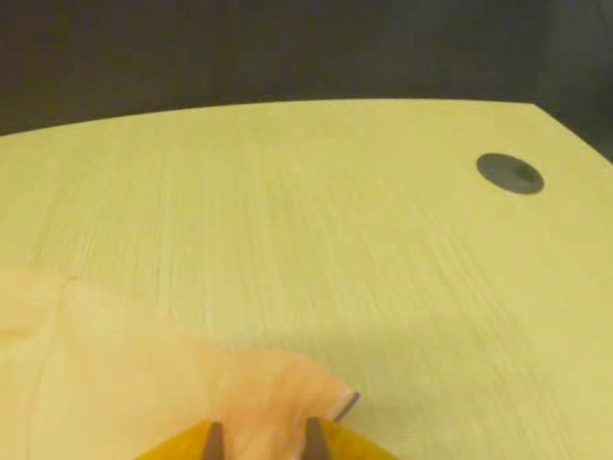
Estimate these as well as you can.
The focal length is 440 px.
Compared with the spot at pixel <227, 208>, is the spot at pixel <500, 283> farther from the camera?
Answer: no
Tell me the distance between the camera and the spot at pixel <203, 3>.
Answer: The camera is 30.2 centimetres from the spot at pixel <203, 3>.
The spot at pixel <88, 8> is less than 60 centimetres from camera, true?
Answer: yes
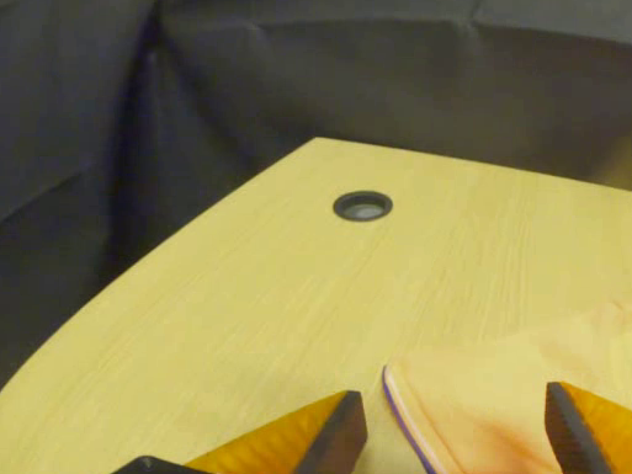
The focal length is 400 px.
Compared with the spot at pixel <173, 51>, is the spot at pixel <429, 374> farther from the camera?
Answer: no
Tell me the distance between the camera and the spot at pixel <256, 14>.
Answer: The camera is 50.8 centimetres from the spot at pixel <256, 14>.
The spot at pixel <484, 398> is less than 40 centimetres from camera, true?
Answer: yes
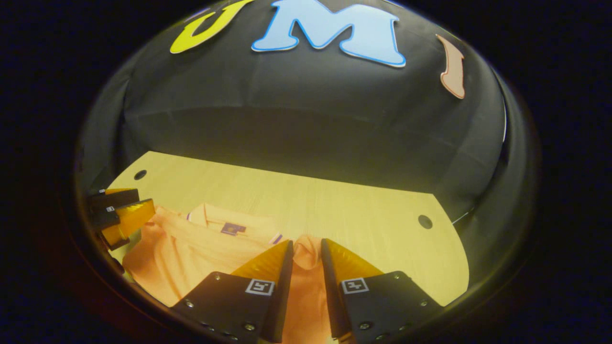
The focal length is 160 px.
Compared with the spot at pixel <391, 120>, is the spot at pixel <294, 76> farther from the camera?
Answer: no
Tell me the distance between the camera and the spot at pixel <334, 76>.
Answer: The camera is 26.0 centimetres from the spot at pixel <334, 76>.
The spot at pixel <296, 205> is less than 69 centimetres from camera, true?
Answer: yes
